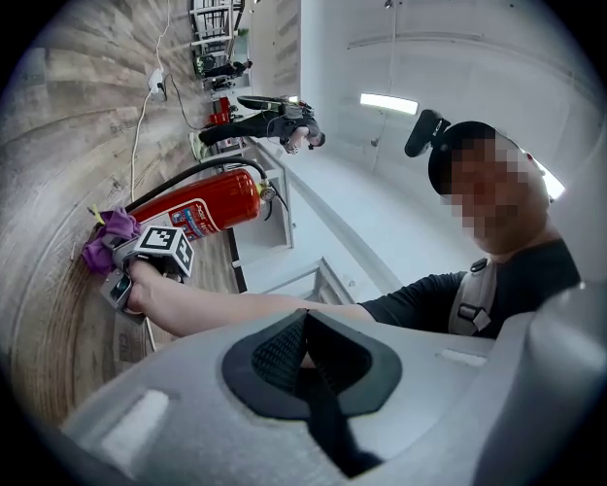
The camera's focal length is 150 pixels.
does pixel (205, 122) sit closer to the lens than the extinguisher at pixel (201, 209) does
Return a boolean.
False

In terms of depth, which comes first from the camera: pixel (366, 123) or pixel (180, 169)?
Pixel (180, 169).

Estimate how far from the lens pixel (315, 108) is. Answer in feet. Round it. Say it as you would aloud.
Nine feet.

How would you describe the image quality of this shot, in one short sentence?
It is a brightly lit, sideways fisheye view with dark corners and a pixelated face.

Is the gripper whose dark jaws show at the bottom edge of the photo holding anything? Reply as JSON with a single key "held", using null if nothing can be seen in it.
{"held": null}

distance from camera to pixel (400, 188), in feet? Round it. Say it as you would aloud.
Eight feet.

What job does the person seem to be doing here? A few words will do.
Possibly wiping with a purple cloth

